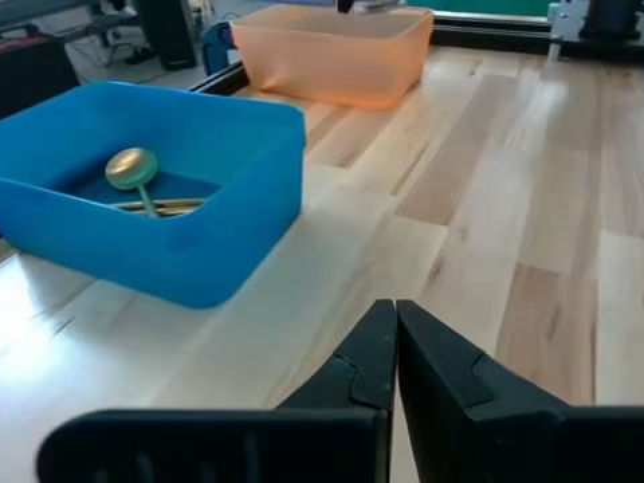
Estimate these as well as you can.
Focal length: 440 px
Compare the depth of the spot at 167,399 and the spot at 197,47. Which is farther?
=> spot at 197,47
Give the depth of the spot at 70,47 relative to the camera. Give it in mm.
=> 3364
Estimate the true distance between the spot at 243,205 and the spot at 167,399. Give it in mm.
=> 97
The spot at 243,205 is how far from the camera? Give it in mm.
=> 227
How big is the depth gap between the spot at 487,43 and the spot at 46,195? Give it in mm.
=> 315
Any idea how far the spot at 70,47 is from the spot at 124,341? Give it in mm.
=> 3888
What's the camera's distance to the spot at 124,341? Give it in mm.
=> 227
